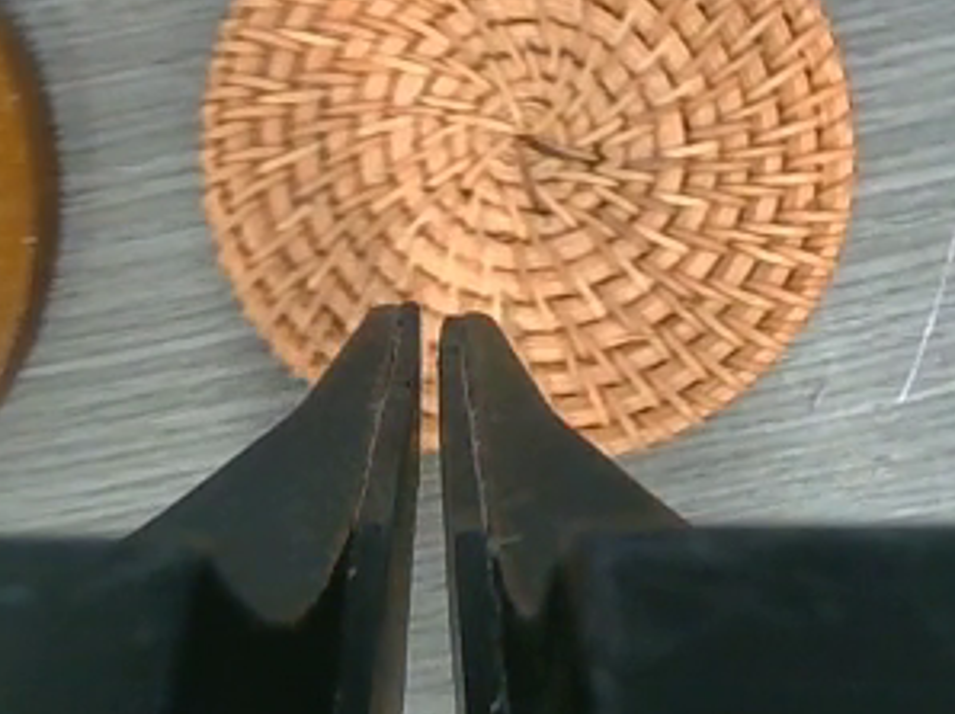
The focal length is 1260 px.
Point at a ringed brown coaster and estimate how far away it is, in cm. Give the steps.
Pixel: (530, 84)
Opposite edges: (219, 50), (848, 203)
Size in pixels = √((848 - 219)² + (203 - 50)²) = 647 px
True size ≈ 9.7 cm
Depth = focal length × true size / size in pixels = 1260 × 9.7 / 647 = 18.9 cm
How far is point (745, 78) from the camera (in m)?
0.188
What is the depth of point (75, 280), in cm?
19.7
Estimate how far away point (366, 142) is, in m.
0.189
